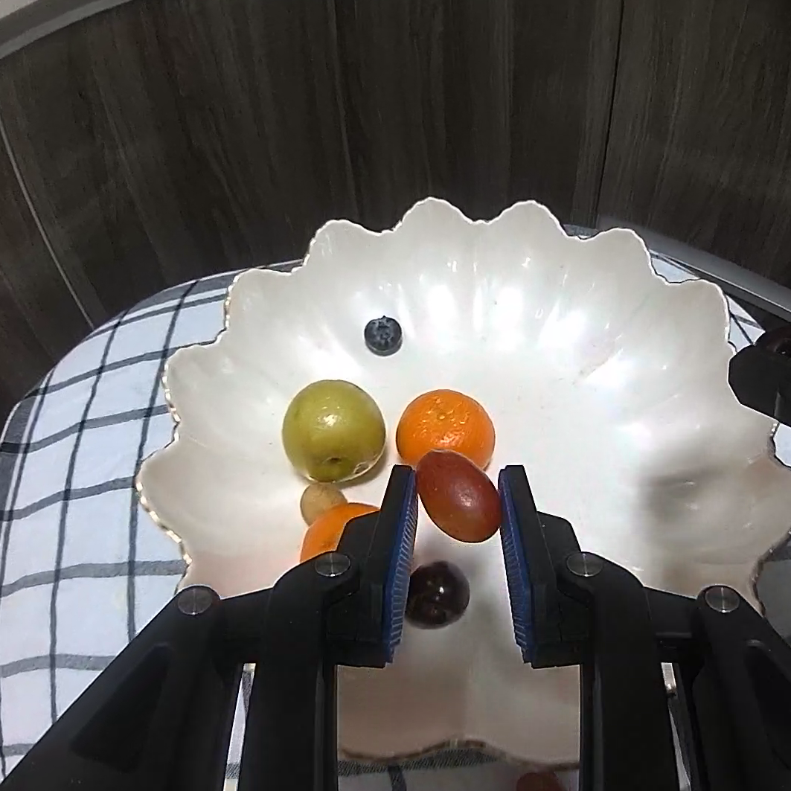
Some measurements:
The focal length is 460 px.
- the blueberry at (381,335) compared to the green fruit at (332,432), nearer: the green fruit
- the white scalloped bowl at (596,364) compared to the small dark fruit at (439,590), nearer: the small dark fruit
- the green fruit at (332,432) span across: 4.6 centimeters
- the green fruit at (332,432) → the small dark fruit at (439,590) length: 8.0 centimeters
